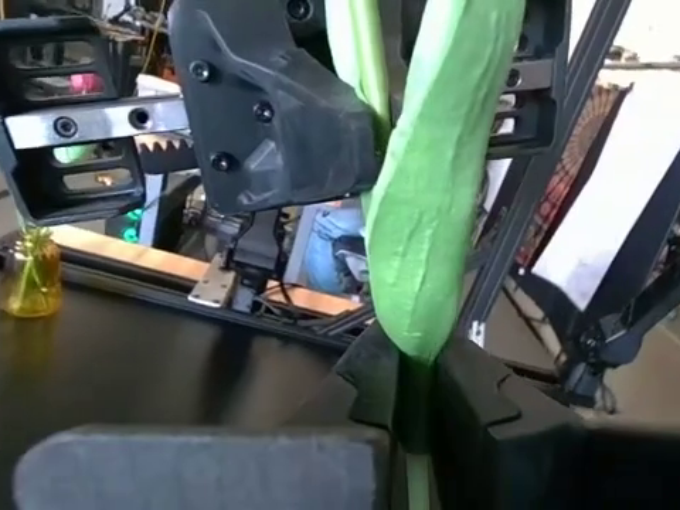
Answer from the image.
How far from the camera would you say pixel (570, 214) is, in m?
Answer:
2.96 metres.
Between pixel (602, 118) and pixel (19, 445), which is at greater depth?
Answer:
Pixel (602, 118).
In this picture, how far from the camera is pixel (37, 335), in m?
Answer:
0.59 metres.
Which is at less depth: pixel (672, 357) or pixel (146, 384)?
Answer:
Pixel (146, 384).
From where this photo was taken, how far away is pixel (590, 155), in m?
Answer:
2.96 metres.
